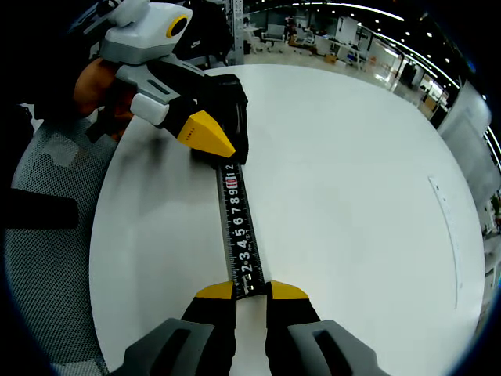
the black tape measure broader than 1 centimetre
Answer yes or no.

Yes.

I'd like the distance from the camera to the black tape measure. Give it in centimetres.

Roughly 11.6 centimetres.

